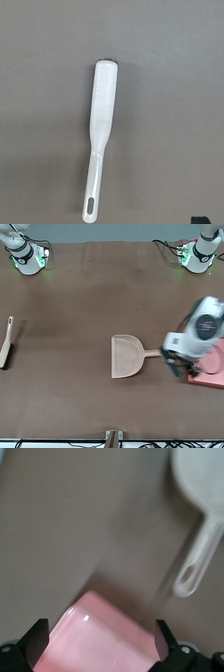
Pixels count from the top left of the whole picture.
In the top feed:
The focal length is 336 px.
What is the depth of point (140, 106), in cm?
62.3
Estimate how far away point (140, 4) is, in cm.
60.2
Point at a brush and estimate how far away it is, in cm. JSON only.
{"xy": [99, 123], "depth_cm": 57.8}
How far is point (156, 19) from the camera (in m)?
0.60
